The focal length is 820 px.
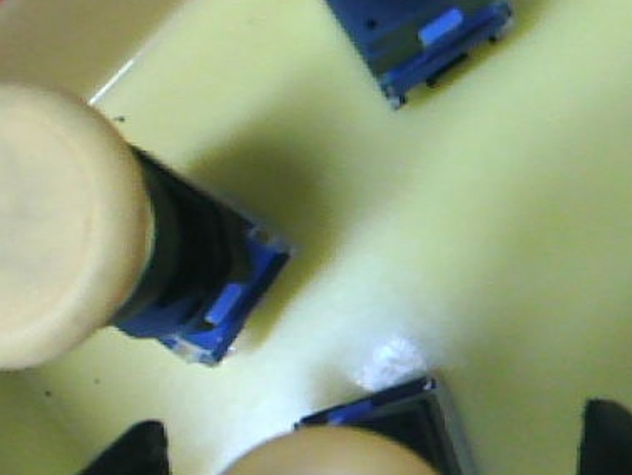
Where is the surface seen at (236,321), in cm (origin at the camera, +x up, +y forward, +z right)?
(-1.7, 16.3, -1.6)

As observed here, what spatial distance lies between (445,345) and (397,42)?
64 mm

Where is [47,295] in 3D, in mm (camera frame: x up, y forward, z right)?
(-7, 109, -34)

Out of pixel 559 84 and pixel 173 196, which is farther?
pixel 559 84

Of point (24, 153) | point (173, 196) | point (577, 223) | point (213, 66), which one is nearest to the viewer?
point (24, 153)

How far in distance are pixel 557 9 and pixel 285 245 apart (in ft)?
0.253

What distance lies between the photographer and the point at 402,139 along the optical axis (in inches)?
7.07

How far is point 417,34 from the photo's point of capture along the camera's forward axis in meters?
0.148

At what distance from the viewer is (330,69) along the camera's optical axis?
185mm

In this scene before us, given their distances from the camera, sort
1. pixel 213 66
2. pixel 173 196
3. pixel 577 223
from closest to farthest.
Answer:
pixel 173 196, pixel 577 223, pixel 213 66

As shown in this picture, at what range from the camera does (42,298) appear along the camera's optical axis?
10.9 centimetres

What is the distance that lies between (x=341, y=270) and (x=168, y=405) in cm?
4.9

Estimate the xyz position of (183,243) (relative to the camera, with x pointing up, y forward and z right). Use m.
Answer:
(-0.001, 0.143, -0.023)

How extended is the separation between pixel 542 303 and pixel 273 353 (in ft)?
0.192

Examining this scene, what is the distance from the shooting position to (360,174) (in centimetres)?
18.1

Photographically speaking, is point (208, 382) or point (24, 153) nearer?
point (24, 153)

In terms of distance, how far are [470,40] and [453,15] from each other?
1.3 centimetres

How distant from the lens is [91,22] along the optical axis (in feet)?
0.606

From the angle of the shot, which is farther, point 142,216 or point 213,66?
point 213,66

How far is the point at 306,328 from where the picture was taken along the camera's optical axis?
0.587ft

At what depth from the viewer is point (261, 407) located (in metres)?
0.179

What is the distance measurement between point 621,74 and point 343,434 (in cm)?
10.8

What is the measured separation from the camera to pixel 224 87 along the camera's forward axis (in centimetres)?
19.0
